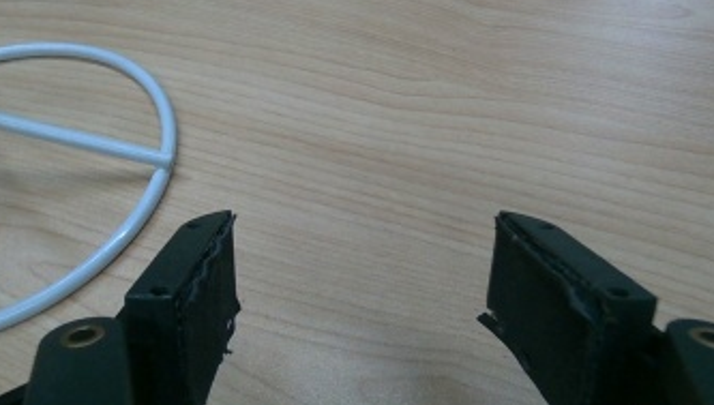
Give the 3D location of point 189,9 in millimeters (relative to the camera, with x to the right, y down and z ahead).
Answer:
(-81, -94, 222)

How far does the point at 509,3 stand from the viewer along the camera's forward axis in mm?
235

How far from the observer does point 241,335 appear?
0.433 feet

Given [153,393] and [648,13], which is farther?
[648,13]

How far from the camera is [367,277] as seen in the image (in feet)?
0.476

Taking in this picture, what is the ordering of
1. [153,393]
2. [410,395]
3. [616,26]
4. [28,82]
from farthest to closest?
[616,26] > [28,82] > [410,395] > [153,393]

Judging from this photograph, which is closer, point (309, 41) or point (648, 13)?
point (309, 41)

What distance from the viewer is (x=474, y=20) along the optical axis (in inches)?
8.91

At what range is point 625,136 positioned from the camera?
0.187 m

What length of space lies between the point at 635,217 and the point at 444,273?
0.233 feet

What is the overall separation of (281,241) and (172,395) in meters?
0.085

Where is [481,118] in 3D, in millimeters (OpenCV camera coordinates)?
(48, -33, 188)

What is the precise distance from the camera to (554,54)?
21.4cm

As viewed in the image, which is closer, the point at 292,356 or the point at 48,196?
the point at 292,356

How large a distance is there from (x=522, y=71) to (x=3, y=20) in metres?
0.241

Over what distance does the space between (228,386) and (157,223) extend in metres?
0.061

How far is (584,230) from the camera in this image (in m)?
0.160

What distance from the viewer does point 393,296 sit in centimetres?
14.2

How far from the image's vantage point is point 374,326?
136 mm

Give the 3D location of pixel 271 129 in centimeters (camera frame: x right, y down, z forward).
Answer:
(-3.3, -2.8, 17.9)

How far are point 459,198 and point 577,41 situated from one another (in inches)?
4.36

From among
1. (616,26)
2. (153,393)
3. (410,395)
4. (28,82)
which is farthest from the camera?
(616,26)

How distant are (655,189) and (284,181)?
0.131 meters
